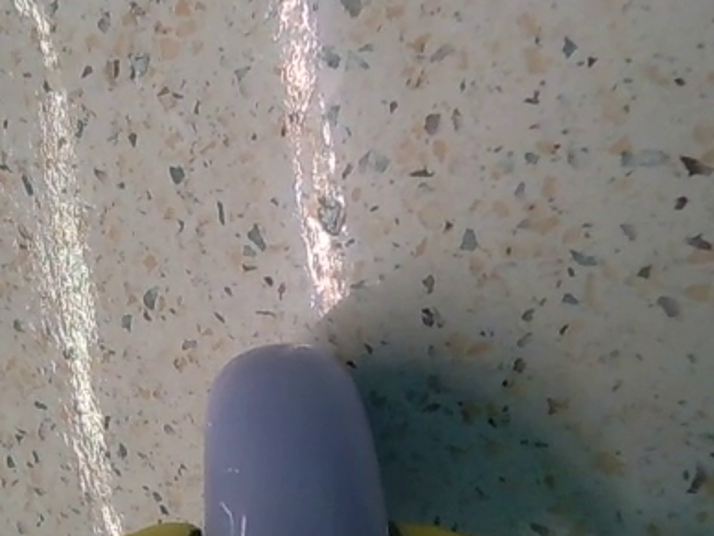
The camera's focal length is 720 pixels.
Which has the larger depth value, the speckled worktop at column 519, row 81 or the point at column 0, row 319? The point at column 0, row 319.
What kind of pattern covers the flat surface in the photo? Speckled, like terrazzo
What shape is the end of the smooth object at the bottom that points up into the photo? Rounded
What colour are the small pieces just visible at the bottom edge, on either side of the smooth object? They are yellow.
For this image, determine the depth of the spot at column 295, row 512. 2.9 in.
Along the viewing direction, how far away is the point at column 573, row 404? 3.9 in.
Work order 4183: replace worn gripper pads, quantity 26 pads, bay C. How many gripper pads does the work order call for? The work order calls for 26 pads.
